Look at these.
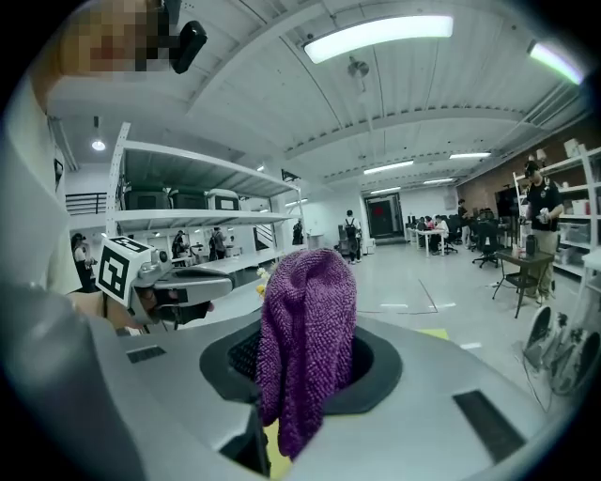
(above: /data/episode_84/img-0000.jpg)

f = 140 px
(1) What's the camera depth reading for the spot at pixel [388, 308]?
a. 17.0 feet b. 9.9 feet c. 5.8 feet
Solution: c.
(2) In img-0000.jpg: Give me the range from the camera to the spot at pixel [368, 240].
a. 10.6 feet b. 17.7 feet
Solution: b.
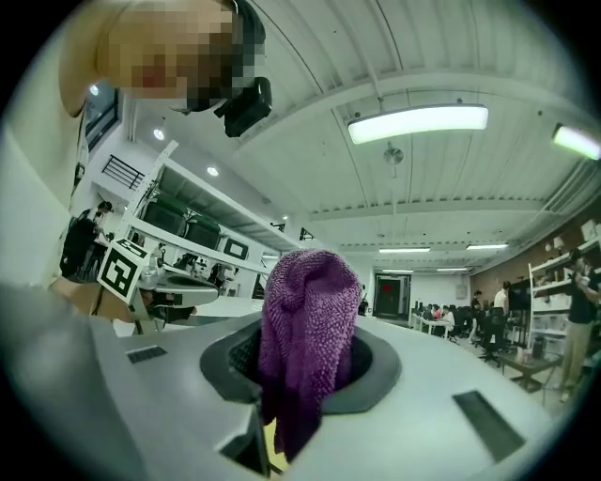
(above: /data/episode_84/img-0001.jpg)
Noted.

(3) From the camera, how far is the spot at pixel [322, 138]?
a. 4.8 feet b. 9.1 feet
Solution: a.
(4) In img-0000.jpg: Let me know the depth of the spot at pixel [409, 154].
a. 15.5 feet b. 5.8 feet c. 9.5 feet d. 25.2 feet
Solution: c.
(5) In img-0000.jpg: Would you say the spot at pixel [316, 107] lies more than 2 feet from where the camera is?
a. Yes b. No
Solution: a.
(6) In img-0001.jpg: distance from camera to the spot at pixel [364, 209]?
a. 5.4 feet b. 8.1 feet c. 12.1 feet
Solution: b.
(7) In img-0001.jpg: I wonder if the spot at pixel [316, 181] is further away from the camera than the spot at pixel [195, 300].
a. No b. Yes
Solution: b.
